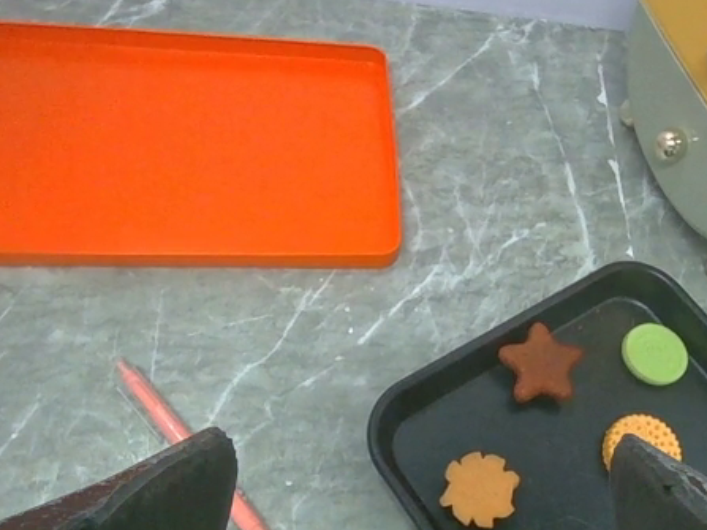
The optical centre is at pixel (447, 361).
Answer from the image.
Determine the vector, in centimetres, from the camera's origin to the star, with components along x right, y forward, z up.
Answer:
(5.7, 42.3, 0.2)
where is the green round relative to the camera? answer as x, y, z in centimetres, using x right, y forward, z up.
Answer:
(13.6, 45.2, 1.1)
